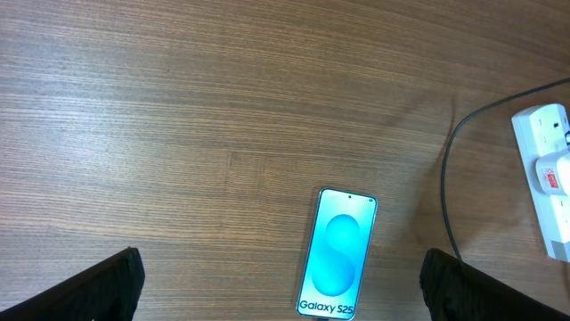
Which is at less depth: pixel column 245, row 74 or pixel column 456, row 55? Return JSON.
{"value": "pixel column 245, row 74"}
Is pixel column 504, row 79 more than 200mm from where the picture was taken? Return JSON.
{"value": true}
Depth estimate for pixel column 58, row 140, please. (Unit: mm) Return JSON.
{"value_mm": 281}
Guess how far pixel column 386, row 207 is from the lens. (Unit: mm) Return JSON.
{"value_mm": 347}
